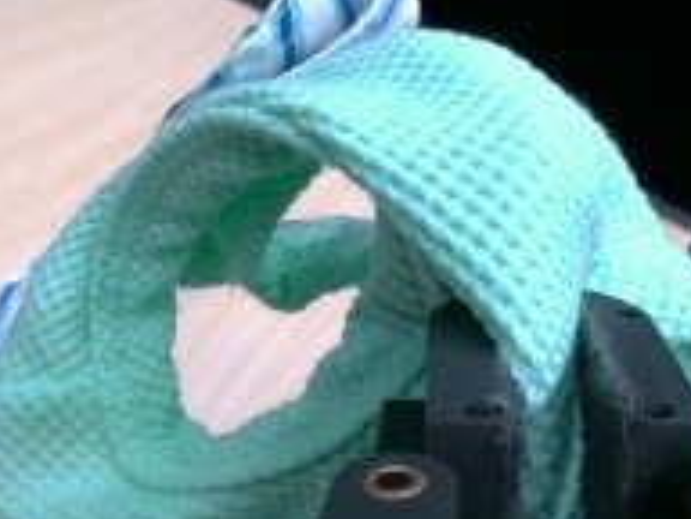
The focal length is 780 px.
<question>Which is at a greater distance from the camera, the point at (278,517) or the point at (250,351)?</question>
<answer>the point at (250,351)</answer>
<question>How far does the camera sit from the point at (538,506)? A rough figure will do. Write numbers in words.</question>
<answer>eighty-six millimetres</answer>
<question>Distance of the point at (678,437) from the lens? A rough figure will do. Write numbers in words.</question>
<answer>sixty-nine millimetres</answer>
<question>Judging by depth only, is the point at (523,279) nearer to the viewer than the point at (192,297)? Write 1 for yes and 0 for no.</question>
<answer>1</answer>
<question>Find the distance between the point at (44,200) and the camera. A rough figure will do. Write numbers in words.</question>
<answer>three hundred forty-one millimetres</answer>
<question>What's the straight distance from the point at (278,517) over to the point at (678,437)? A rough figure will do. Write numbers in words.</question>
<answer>fifty-eight millimetres</answer>
